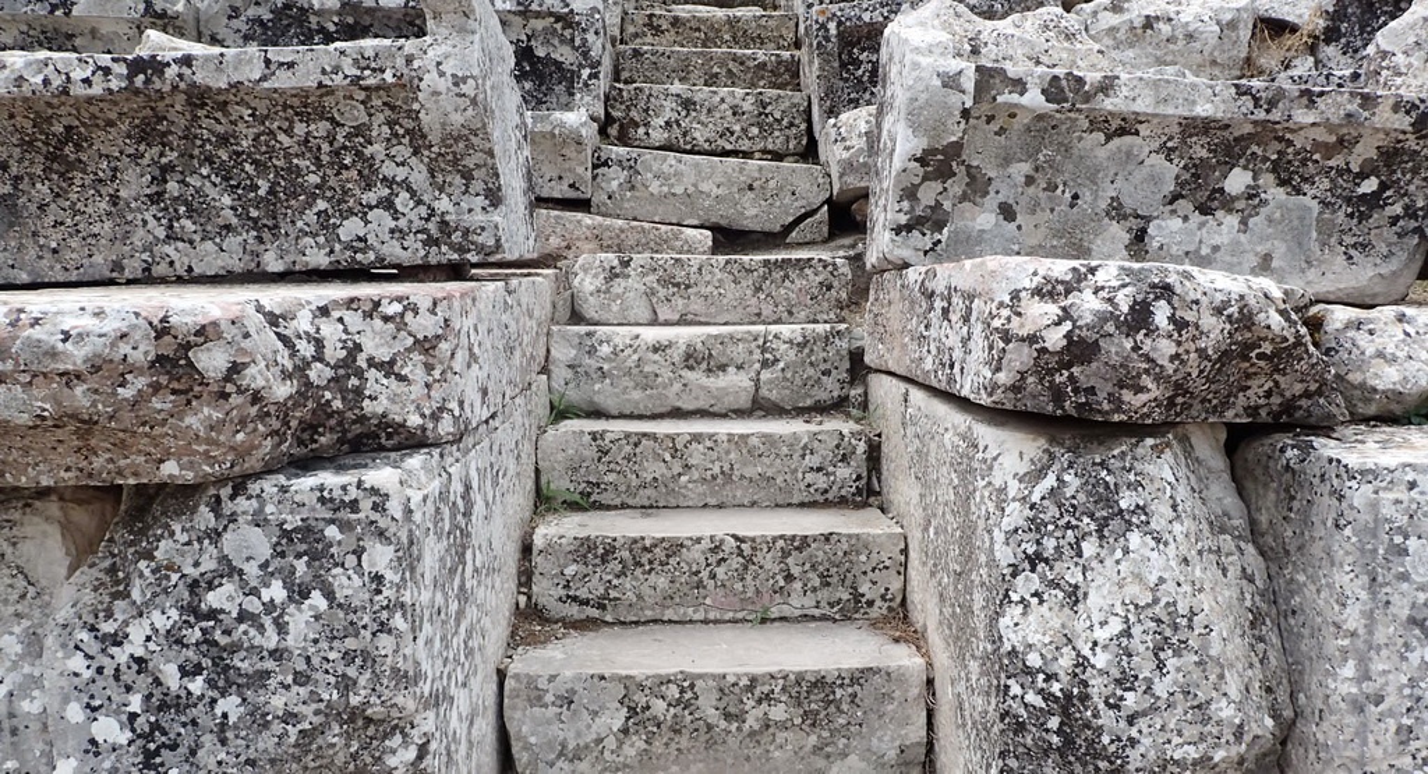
1. What distance separates the limestone block at column 1105, row 342 from the camera in feet? Leave out the unit.
5.9
2. Check whether point column 1049, row 279 lies at a greater depth than point column 1346, row 251. (Y/N)
N
3. what's the real distance point column 1198, row 306 to the limestone block at column 1105, row 342
[feet] Leave out the unit.
0.6
4. Would point column 1029, row 287 be more than 2.7 feet from the camera in this shot? (Y/N)
Y
5. Tell me the distance from the viewpoint to point column 1198, row 306. [feet] Leave out the unit.
5.9
